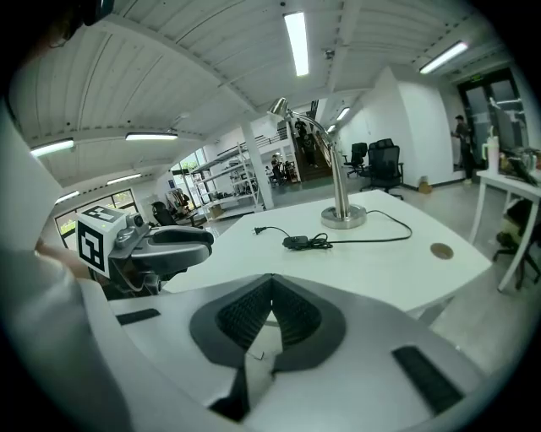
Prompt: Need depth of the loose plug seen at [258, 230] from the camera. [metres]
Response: Approximately 0.49 m

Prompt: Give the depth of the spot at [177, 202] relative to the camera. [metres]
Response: Approximately 5.30 m

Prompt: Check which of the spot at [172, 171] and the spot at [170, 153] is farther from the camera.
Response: The spot at [172, 171]

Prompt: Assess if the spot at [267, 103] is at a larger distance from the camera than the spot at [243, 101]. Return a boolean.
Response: True

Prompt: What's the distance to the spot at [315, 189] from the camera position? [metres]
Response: Approximately 3.58 m

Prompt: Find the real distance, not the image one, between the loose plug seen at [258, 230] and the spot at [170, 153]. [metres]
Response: Approximately 5.52 m

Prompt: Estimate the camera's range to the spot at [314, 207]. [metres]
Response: Approximately 0.60 m

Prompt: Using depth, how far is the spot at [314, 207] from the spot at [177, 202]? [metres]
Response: Approximately 6.65 m

